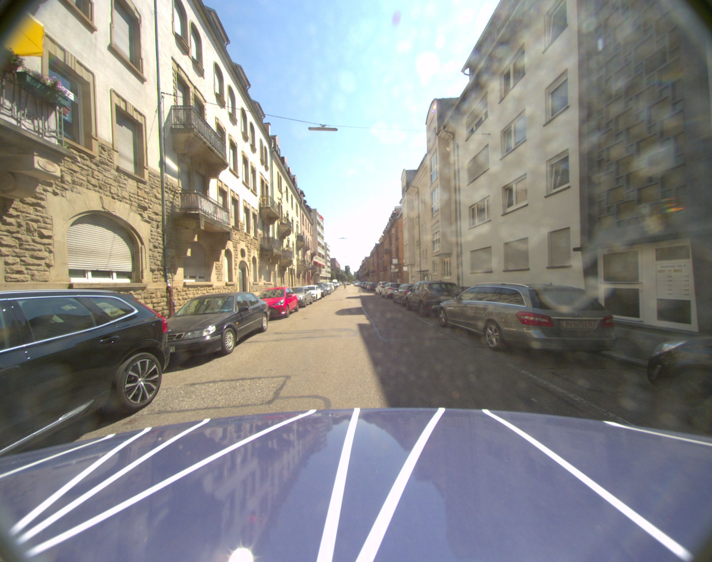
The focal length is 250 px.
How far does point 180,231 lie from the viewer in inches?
406

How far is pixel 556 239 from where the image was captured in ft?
31.2

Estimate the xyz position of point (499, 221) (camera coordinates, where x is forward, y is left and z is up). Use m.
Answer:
(12.68, -7.23, 3.16)

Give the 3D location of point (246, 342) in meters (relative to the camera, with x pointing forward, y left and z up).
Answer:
(7.68, 3.39, -1.79)

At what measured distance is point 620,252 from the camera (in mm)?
7210

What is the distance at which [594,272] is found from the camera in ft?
25.8

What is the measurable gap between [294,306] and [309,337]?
616 cm

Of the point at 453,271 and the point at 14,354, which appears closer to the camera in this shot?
the point at 14,354

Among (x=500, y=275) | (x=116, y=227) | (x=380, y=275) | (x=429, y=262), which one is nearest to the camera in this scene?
(x=116, y=227)

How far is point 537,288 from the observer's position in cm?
1040

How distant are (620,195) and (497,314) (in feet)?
19.7

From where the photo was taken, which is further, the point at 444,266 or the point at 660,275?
the point at 444,266

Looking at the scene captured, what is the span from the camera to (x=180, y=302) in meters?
10.5

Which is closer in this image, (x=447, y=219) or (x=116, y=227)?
(x=116, y=227)

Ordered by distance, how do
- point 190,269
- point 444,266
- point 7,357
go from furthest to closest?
point 444,266
point 190,269
point 7,357

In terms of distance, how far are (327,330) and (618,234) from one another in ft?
30.2

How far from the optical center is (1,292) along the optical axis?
16.6 feet

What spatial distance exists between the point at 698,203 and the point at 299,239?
3625cm

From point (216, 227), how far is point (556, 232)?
564 inches

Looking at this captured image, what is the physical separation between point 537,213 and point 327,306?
1270cm

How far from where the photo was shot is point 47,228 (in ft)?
19.3

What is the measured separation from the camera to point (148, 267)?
897 centimetres

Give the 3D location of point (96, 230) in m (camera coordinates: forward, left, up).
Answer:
(7.28, 7.61, 1.54)
